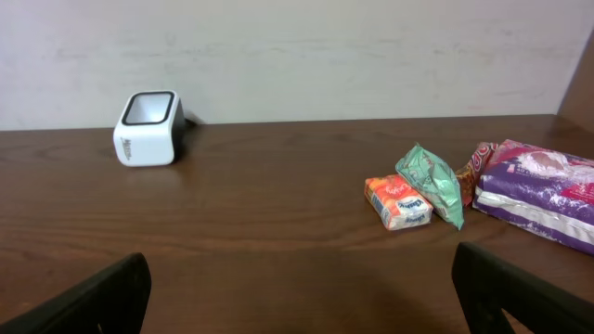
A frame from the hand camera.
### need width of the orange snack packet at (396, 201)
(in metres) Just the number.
0.05

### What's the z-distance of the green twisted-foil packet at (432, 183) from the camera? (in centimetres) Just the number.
35

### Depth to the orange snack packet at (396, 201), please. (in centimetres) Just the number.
35

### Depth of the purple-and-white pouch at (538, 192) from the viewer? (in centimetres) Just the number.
32

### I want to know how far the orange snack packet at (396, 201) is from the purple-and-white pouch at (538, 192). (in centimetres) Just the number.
14

